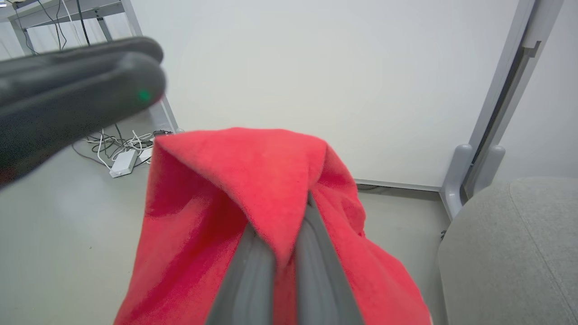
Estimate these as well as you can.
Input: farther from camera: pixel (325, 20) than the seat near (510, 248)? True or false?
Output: True
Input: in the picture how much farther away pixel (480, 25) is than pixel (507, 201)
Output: 11.9 centimeters
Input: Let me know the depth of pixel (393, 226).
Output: 68.9 centimeters
